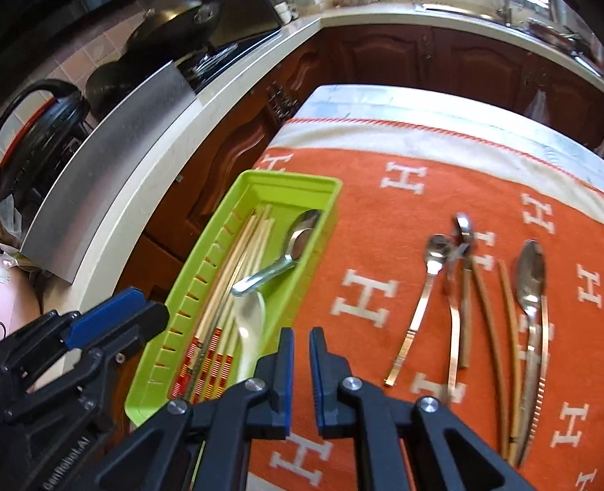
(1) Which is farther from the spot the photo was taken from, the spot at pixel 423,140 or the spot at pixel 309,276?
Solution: spot at pixel 423,140
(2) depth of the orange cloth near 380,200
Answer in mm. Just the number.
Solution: 256
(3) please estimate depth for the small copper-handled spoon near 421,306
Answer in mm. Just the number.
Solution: 190
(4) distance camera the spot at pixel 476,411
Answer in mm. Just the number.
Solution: 131
